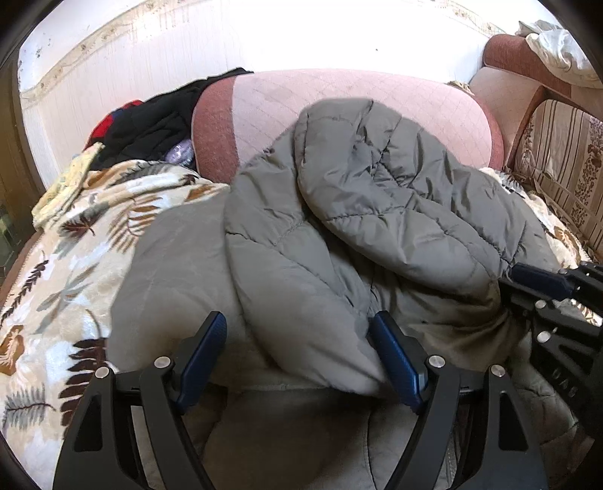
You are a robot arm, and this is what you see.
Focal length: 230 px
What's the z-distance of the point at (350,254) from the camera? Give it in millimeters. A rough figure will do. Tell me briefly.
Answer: Looks like 127 millimetres.
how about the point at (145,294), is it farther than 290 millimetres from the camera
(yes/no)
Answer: No.
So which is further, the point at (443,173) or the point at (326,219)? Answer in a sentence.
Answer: I think the point at (443,173).
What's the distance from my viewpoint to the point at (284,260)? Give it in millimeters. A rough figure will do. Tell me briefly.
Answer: Maybe 116 millimetres.
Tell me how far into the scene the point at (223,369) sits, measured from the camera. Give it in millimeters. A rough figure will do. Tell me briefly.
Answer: 115 millimetres.
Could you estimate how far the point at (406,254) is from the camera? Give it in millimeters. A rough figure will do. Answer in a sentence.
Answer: I'd say 106 millimetres.
